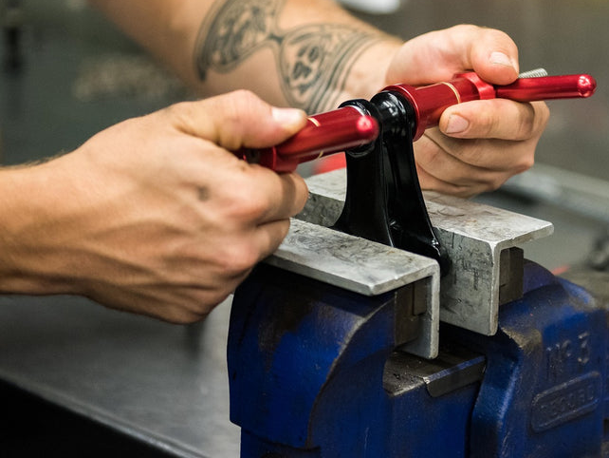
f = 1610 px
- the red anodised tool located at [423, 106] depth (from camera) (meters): 0.935
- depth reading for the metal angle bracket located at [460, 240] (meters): 0.882
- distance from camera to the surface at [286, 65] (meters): 1.305
